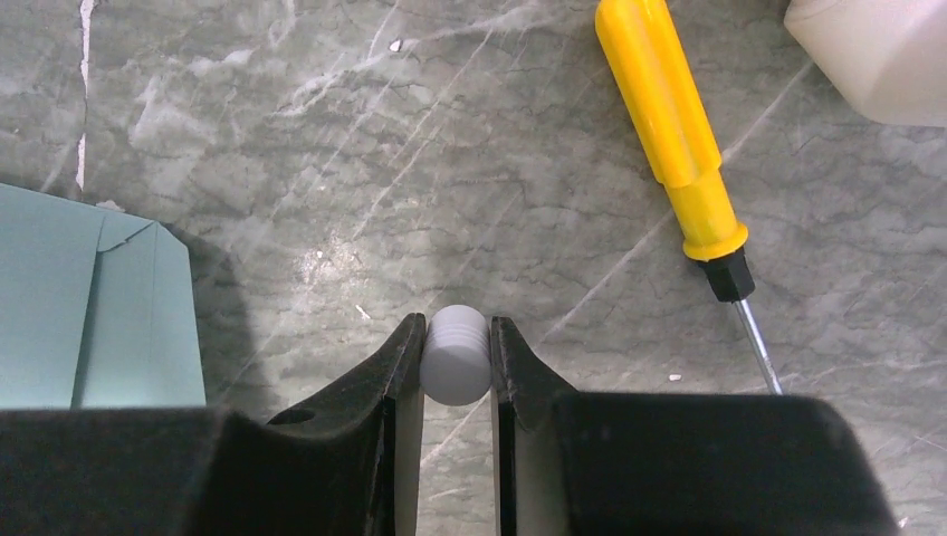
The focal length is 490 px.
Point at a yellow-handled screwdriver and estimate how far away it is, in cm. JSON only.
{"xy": [635, 30], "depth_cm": 12.6}
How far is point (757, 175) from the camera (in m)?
0.156
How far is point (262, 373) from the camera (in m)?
0.175
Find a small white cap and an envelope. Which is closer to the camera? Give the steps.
Small white cap: pixel (455, 357), depth ≈ 12.5 cm
Envelope: pixel (99, 351), depth ≈ 16.7 cm
Compare the depths: 12.5 < 16.7
Closer: small white cap
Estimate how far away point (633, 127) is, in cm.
14.9
